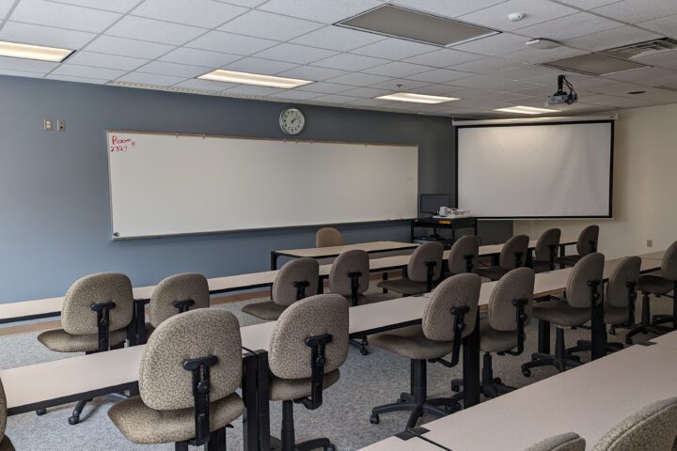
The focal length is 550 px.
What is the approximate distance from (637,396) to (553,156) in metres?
7.79

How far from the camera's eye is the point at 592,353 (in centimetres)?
430

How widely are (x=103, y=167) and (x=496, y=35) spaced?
4.28 m

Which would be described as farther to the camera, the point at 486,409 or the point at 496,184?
the point at 496,184

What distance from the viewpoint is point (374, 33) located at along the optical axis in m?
4.13

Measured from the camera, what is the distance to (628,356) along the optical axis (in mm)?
2416

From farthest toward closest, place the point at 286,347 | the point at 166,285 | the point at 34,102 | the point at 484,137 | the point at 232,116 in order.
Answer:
the point at 484,137
the point at 232,116
the point at 34,102
the point at 166,285
the point at 286,347

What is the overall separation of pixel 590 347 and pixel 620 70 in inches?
116

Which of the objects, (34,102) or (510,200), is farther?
(510,200)

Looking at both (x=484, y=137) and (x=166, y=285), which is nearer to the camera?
(x=166, y=285)

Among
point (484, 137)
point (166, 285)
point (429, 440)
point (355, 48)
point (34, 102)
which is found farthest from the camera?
point (484, 137)

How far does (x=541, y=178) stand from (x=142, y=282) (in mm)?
6472

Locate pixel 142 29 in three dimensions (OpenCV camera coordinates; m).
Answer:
(-1.40, -1.40, 3.95)

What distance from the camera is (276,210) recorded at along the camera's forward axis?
24.3 ft

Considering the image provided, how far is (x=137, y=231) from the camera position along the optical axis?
20.6 ft

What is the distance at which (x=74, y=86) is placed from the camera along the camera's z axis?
229 inches

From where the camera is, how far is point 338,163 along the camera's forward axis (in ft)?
26.1

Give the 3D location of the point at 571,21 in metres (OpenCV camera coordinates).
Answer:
(1.65, -1.45, 3.92)

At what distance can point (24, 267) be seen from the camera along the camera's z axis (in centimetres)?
565

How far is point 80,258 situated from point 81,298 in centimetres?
307

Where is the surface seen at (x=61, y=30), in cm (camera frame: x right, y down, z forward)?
(-197, -139, 393)

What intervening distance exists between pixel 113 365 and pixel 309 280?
6.31 feet

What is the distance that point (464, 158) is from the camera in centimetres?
932
